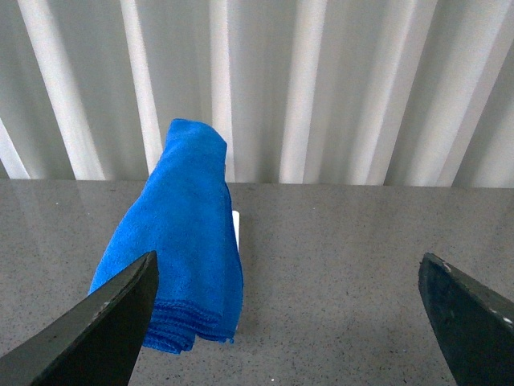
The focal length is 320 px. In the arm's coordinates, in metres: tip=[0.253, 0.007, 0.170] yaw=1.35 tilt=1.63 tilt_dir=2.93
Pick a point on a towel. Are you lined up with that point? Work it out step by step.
Towel: at (180, 241)
Spot straight below the gripper: below the image
Gap right in the image ≈ -0.072 m
Gap up in the image ≈ 0.146 m
Image right, in the arm's axes = (cos(yaw), sin(yaw)) = (cos(1.35), sin(1.35)) = (0.219, 0.976)
Image up, in the arm's axes = (-sin(yaw), cos(yaw)) = (-0.976, 0.219)
Move = gap right * image right + gap up * image up = -0.072 * (0.219, 0.976) + 0.146 * (-0.976, 0.219) = (-0.158, -0.038) m
Goal = tip + move = (0.253, 0.007) + (-0.158, -0.038) = (0.095, -0.031) m
Length of the move = sqrt((-0.158)^2 + (-0.038)^2) = 0.163 m
Lined up (within 0.02 m)? 0.163 >= 0.02, so no
